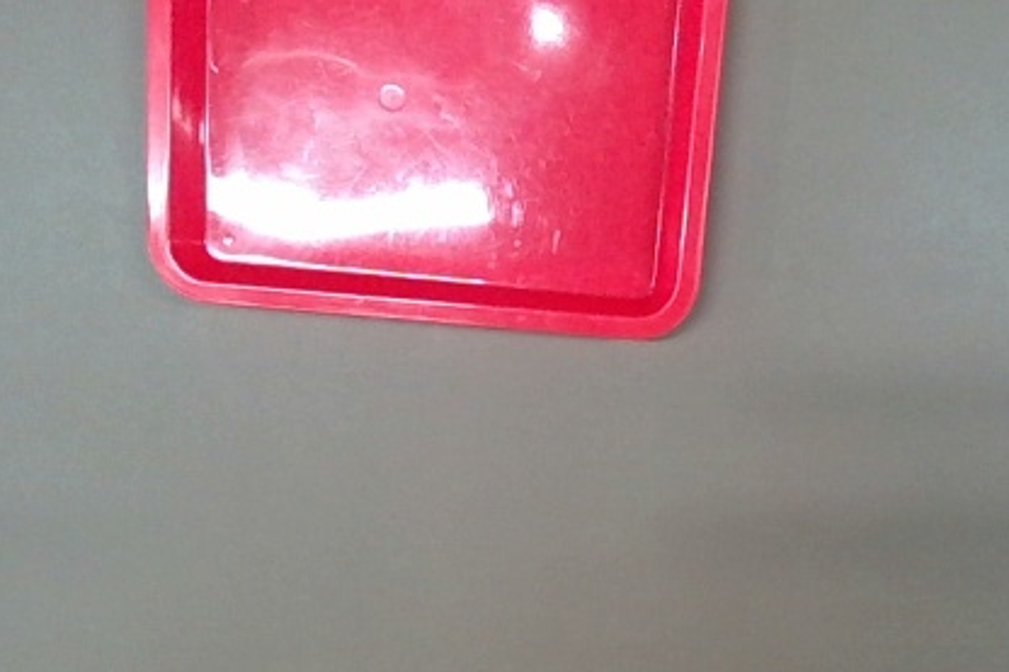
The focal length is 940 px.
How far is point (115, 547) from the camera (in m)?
0.626
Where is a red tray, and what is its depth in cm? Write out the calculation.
Location: (435, 105)
Endpoints: (146, 100), (719, 100)
Size in the image = 719 - 146 = 573 px
True size: about 33.8 cm
Depth = focal length * true size / size in the image = 940 * 33.8 / 573 = 55.4 cm
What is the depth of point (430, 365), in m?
0.607
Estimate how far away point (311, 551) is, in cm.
62.9
